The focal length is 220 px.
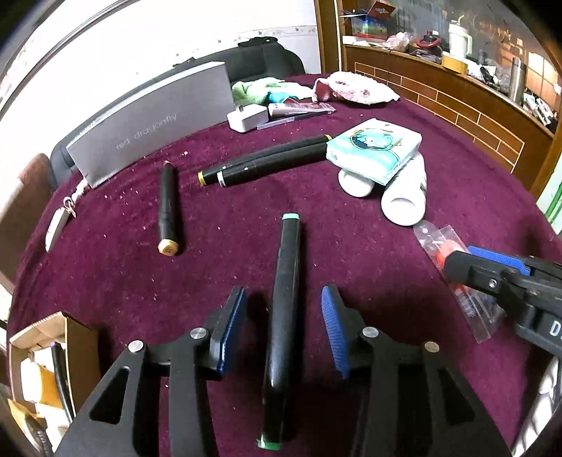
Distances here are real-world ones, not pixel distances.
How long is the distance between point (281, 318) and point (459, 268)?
110 millimetres

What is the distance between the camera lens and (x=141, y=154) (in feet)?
0.875

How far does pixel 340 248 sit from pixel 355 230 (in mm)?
19

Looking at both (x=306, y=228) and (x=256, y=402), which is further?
(x=306, y=228)

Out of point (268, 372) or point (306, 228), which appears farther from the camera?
point (306, 228)

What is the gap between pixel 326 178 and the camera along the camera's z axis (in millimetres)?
187

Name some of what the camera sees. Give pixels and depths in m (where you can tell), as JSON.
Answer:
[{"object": "tan cap", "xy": [168, 247], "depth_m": 0.149}, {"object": "open cardboard box", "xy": [45, 369]}, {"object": "white charger", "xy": [246, 117], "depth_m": 0.247}, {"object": "grey box", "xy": [154, 123], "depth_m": 0.242}]

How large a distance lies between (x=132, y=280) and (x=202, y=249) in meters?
0.070

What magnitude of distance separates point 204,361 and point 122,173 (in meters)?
0.330

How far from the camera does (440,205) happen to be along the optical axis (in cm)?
15.5

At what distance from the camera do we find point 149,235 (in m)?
0.173

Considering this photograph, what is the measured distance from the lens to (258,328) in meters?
0.118

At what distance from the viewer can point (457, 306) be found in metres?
0.103

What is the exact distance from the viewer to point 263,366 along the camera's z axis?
0.340ft

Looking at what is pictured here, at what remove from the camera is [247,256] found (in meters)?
0.148

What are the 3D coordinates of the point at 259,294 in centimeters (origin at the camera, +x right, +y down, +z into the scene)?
(-1.4, 3.5, 13.1)

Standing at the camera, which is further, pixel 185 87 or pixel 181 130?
pixel 181 130

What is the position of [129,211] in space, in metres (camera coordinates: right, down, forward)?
(-0.174, -0.030, 0.200)
